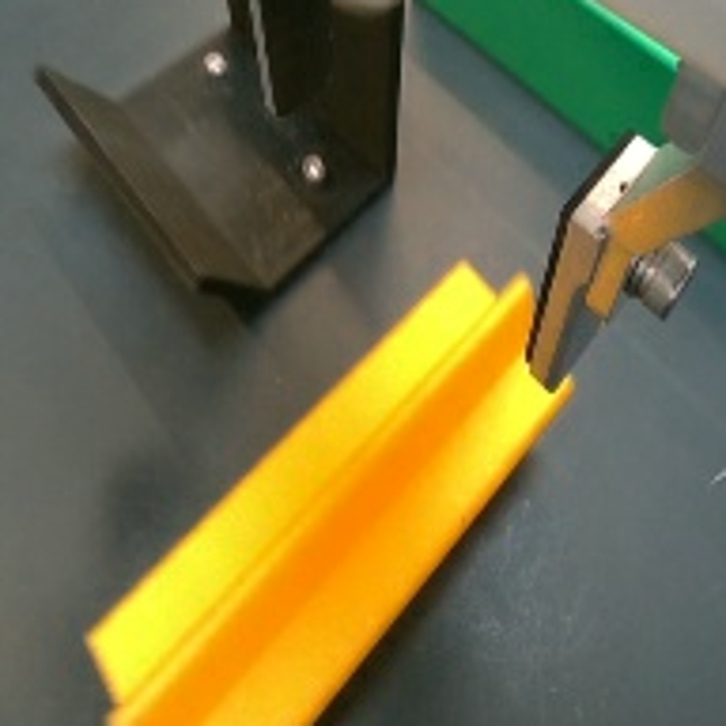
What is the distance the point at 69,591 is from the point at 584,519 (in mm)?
179

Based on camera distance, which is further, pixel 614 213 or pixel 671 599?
pixel 671 599

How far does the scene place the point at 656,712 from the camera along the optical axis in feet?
0.62

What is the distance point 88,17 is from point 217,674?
0.29 m

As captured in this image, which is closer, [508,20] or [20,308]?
[20,308]

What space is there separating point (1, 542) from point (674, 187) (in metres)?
0.22

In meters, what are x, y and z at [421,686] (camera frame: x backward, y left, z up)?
(-0.193, -0.019, -0.077)

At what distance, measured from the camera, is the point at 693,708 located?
7.46 inches

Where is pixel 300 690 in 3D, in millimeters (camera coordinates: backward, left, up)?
(-161, 16, -65)

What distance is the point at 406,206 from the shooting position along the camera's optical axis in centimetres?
27.3

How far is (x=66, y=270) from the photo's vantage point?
0.841 feet

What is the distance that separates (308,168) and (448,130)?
77 mm

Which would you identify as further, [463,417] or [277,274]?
[277,274]

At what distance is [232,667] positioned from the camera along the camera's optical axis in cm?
15.8

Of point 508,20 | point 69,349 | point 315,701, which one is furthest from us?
point 508,20

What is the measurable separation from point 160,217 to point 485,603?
15.7 cm

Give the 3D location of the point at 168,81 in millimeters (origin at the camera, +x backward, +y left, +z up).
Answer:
(-294, 98, 107)

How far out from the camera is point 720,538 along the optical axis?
211 mm

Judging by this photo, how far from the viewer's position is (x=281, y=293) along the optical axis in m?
0.25

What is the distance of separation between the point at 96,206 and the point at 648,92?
0.25m

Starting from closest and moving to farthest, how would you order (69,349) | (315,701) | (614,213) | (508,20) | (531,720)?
1. (614,213)
2. (315,701)
3. (531,720)
4. (69,349)
5. (508,20)

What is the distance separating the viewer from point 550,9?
272mm

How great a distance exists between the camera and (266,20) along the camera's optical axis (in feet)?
0.49
